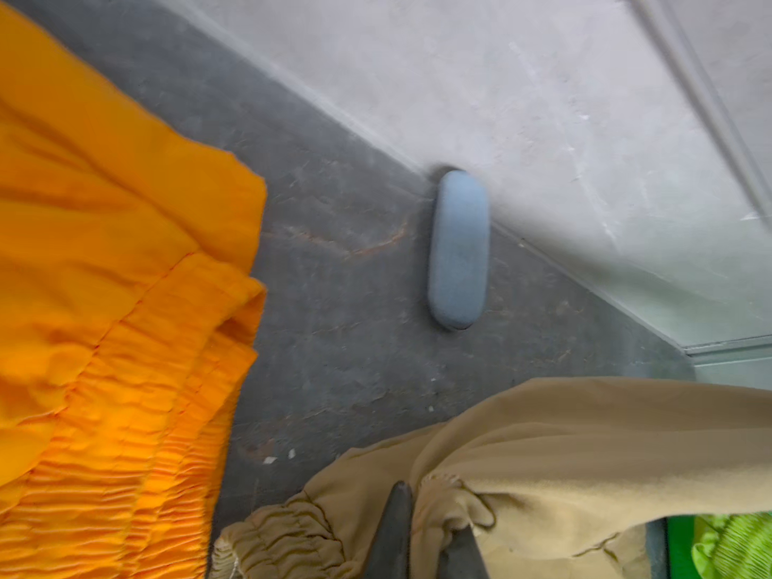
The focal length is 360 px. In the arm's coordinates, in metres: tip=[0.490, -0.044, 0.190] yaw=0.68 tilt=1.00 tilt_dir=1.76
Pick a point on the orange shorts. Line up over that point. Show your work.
Orange shorts: pixel (78, 308)
Going straight down, the gripper lands at: (254, 477)
Offset right in the picture ≈ -0.096 m
Offset up in the picture ≈ 0.069 m
Picture right, in the arm's axes = (cos(yaw), sin(yaw)) = (cos(0.68), sin(0.68)) = (0.778, 0.629)
Picture up, in the arm's axes = (-sin(yaw), cos(yaw)) = (-0.629, 0.778)
Move = offset right × picture right + offset up × picture up = -0.096 × (0.778, 0.629) + 0.069 × (-0.629, 0.778) = (-0.118, -0.007) m
New position = tip + move = (0.490, -0.044) + (-0.118, -0.007) = (0.372, -0.051) m
Distance to move = √((-0.118)² + (-0.007)²) = 0.118 m
Lined up before moving (within 0.02 m)? 0.118 ≥ 0.02, so no
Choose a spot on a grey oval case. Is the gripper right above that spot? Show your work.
Grey oval case: pixel (458, 248)
Going straight down, the gripper lands at: (254, 477)
Offset right in the picture ≈ 0.148 m
Offset up in the picture ≈ 0.185 m
Picture right, in the arm's axes = (cos(yaw), sin(yaw)) = (cos(0.68), sin(0.68)) = (0.778, 0.629)
Picture up, in the arm's axes = (-sin(yaw), cos(yaw)) = (-0.629, 0.778)
Move = offset right × picture right + offset up × picture up = 0.148 × (0.778, 0.629) + 0.185 × (-0.629, 0.778) = (-0.001, 0.237) m
New position = tip + move = (0.490, -0.044) + (-0.001, 0.237) = (0.489, 0.193) m
Distance to move = √((-0.001)² + 0.237²) = 0.237 m
Lined up (within 0.02 m)? 0.237 ≥ 0.02, so no
